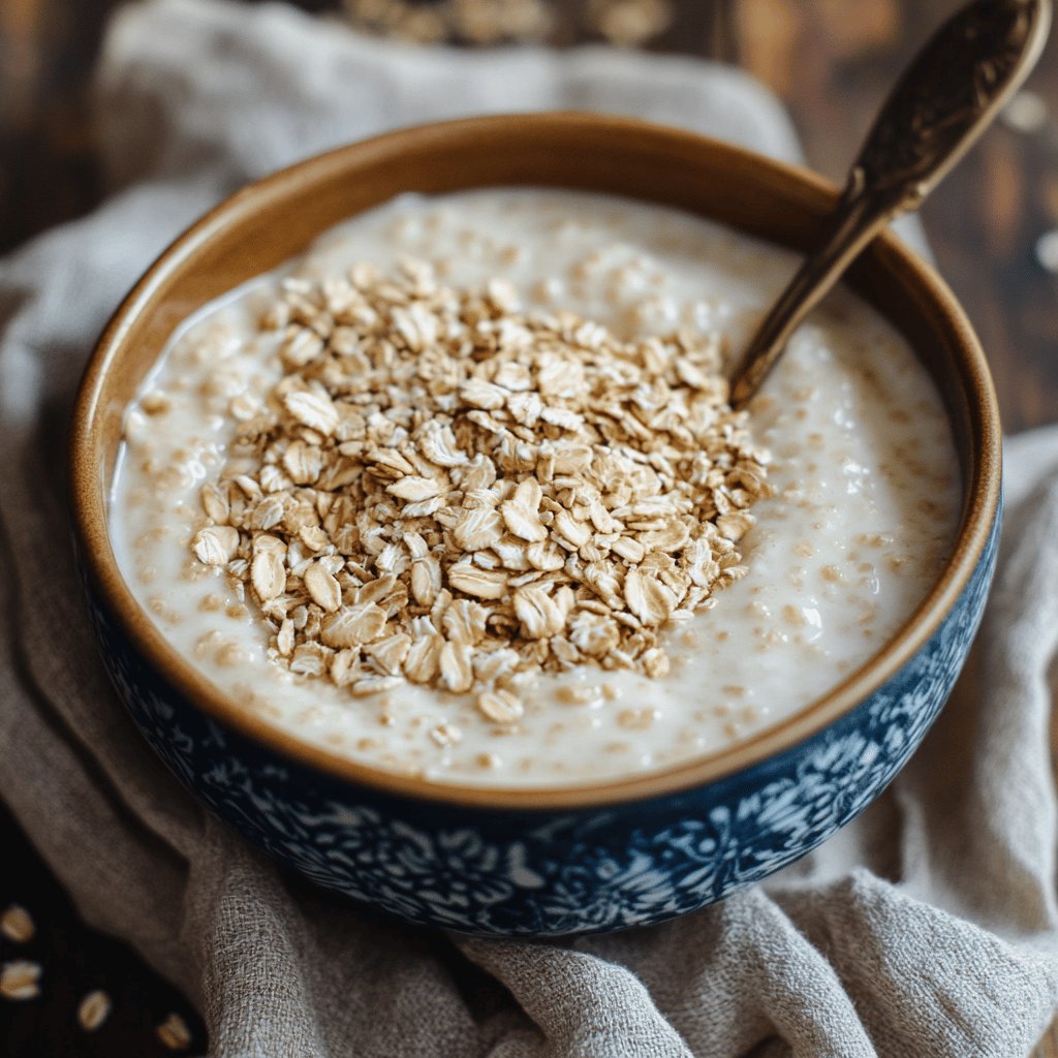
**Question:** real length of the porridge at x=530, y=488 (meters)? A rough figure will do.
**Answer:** roughly 0.15 m

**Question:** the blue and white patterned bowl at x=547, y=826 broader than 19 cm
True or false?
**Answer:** false

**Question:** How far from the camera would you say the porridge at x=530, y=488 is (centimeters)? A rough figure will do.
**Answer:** roughly 36 cm

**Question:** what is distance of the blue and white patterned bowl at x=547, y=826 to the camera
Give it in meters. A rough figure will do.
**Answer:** roughly 0.31 m

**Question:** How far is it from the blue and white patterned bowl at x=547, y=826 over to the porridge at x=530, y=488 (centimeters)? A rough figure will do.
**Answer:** roughly 7 cm

